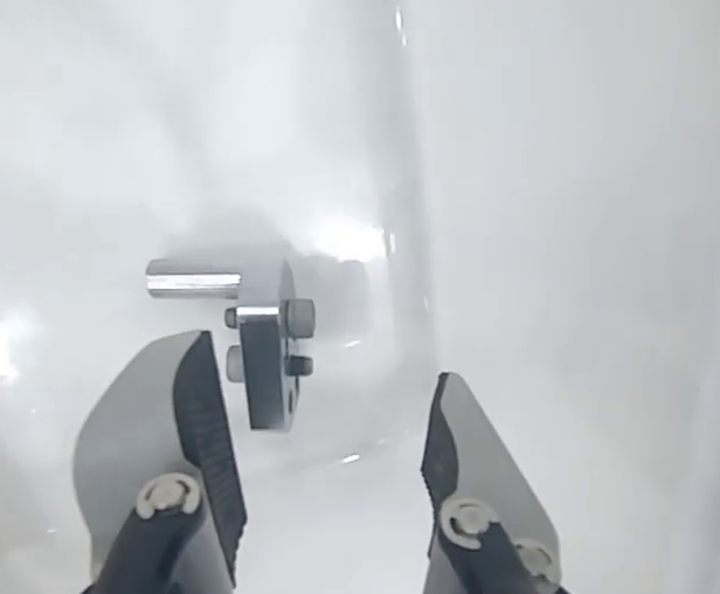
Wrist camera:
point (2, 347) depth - 13.5 centimetres
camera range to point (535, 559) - 8.6 centimetres
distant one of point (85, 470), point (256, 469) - point (256, 469)
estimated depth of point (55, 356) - 14.0 centimetres
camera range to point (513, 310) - 18.0 centimetres
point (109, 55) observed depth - 12.7 centimetres
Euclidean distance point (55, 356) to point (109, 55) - 7.4 centimetres
